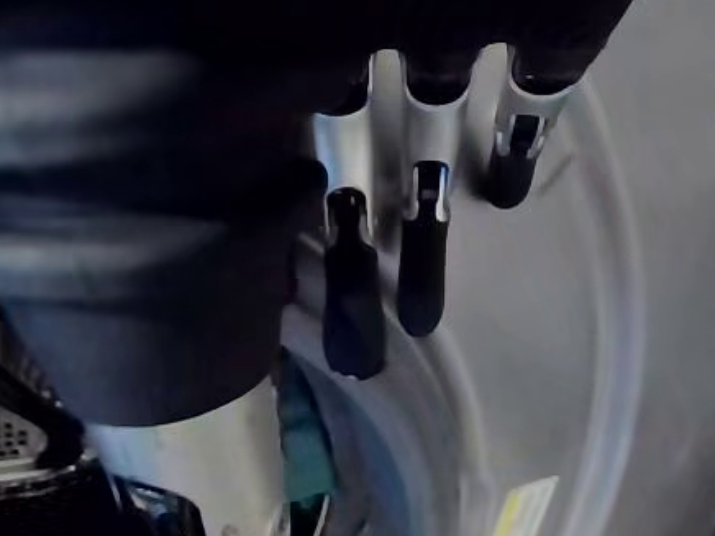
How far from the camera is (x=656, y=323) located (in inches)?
8.25

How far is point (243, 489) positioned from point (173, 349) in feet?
0.09

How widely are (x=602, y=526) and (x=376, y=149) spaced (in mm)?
253

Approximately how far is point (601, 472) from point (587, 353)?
0.08m

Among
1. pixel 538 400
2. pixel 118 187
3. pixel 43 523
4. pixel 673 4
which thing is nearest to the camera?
pixel 118 187

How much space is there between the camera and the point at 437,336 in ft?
0.53

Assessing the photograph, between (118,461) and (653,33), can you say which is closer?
(118,461)

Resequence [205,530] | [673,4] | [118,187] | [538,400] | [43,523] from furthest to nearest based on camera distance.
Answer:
1. [43,523]
2. [538,400]
3. [673,4]
4. [205,530]
5. [118,187]

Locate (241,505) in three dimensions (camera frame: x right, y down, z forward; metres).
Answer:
(-0.018, 0.037, 0.075)

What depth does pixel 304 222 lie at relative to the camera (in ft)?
0.21

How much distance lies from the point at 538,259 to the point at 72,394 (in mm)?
144

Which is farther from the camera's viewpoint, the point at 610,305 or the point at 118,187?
the point at 610,305

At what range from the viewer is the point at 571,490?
0.23 m

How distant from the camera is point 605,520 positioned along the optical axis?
25.7 cm

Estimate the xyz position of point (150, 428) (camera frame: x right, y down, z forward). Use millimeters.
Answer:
(-28, 21, 65)

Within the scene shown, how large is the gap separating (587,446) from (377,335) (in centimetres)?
15.9

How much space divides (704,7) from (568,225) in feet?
0.25

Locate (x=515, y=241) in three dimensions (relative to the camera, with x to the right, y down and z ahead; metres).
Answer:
(0.052, -0.008, 0.161)

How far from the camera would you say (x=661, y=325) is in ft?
0.70

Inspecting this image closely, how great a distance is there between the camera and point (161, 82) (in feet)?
0.15

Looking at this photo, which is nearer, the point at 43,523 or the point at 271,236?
the point at 271,236

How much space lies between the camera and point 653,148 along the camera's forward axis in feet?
0.56

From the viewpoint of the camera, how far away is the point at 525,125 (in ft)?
0.37
